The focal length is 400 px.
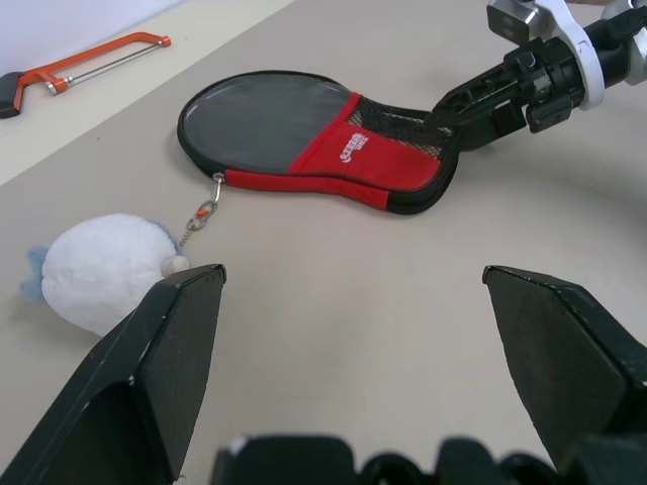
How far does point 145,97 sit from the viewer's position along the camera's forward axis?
45.7 centimetres

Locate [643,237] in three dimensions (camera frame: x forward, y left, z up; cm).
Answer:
(28.9, -23.7, 0.6)

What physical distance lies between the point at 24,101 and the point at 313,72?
0.36 metres

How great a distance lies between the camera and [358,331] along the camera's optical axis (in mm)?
251

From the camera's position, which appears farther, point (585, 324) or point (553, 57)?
point (553, 57)

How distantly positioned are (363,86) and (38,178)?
34.3 centimetres

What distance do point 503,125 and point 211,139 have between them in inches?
10.21

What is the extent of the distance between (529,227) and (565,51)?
4.90 inches

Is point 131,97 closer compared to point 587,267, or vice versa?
point 587,267

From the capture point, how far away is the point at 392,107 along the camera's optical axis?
397 mm

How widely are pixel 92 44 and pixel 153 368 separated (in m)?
0.67

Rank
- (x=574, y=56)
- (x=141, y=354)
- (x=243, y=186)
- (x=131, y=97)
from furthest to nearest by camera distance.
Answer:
(x=131, y=97) > (x=243, y=186) > (x=574, y=56) > (x=141, y=354)

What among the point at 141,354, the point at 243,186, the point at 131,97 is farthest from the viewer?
the point at 131,97

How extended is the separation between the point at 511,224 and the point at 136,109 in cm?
40.4

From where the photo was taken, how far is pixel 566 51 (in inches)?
10.41

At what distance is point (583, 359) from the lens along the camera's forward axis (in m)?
0.07

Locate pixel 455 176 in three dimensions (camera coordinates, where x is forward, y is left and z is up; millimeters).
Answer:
(340, -113, 59)

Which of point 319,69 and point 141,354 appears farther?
point 319,69

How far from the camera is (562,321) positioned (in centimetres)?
7.2

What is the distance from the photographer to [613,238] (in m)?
0.29

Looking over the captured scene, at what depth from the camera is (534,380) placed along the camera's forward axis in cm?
8.0

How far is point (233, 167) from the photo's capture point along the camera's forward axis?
34.4cm

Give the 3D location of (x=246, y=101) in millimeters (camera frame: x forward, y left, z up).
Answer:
(417, 82, 152)
